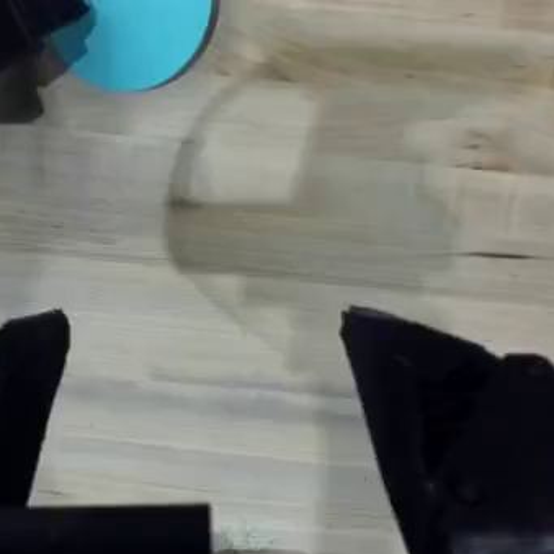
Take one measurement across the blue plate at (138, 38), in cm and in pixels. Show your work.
Physical size ≈ 7.7 cm
Edge pixels: (87, 45), (205, 45)
Size in the image = 205 - 87 = 118 px
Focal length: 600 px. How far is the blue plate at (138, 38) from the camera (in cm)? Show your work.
Depth = focal length × physical size / size in the image = 600 × 7.7 / 118 = 39.2 cm
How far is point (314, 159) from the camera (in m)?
0.414
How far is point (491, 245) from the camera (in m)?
0.421
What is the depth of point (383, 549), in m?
0.486
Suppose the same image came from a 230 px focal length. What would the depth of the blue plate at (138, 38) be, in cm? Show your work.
Depth = focal length × physical size / size in the image = 230 × 7.7 / 118 = 15.0 cm
